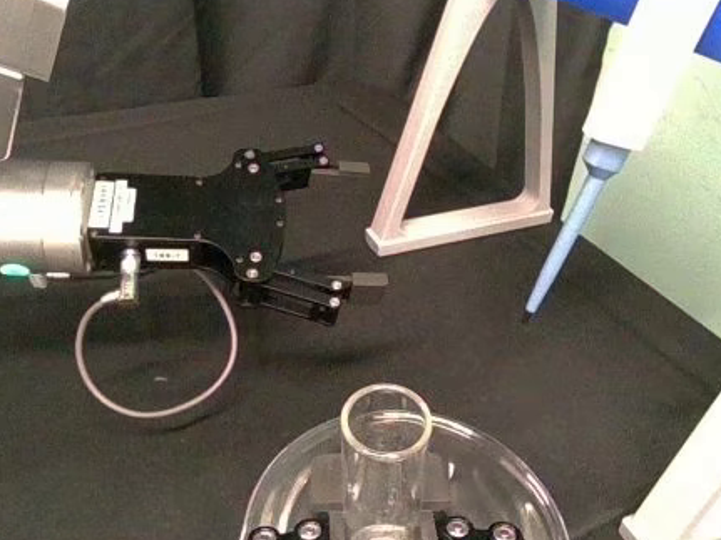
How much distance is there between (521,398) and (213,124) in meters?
0.449

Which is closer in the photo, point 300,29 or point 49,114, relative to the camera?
point 49,114

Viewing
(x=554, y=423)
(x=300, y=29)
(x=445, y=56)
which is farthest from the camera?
(x=300, y=29)

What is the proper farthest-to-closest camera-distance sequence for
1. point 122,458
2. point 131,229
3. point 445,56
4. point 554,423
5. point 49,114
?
1. point 49,114
2. point 445,56
3. point 554,423
4. point 122,458
5. point 131,229

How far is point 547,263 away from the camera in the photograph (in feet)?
1.141

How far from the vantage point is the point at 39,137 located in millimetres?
649

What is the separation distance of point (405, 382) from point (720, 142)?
0.540m

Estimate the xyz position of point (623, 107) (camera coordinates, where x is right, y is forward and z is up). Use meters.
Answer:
(0.115, 0.295, 0.072)

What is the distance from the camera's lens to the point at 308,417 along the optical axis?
14.89 inches

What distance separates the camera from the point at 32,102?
67.0 centimetres

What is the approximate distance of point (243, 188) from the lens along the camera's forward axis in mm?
347

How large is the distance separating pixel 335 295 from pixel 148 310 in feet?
0.557

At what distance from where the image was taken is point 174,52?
2.275ft

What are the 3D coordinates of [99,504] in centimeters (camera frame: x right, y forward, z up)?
(-13.0, 32.1, -11.7)

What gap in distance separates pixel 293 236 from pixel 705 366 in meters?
0.306

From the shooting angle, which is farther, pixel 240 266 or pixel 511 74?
pixel 511 74

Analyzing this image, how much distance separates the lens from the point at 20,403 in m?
0.367

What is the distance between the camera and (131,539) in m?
0.308

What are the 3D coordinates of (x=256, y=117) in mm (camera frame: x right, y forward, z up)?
(-113, 711, 165)

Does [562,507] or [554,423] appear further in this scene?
[554,423]

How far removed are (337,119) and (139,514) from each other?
498 millimetres

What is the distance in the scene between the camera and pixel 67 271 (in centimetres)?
31.9

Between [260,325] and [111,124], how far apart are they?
0.365 metres
